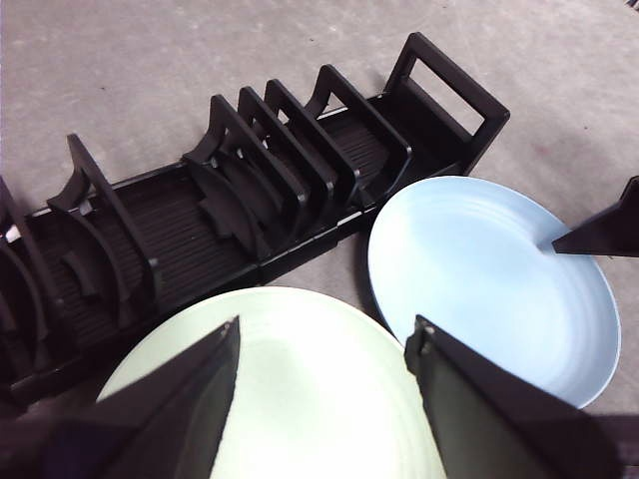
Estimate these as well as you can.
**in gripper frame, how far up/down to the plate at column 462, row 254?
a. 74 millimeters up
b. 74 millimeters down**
b

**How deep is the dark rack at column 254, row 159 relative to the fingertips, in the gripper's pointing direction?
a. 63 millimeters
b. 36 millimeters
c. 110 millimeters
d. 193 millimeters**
d

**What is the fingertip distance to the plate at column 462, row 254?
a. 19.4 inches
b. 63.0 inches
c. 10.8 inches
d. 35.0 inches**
c

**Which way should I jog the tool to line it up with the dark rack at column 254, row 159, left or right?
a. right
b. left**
b

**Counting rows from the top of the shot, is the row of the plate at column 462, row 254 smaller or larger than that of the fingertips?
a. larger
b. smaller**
b

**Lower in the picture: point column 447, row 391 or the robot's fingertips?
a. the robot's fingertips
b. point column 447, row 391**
b

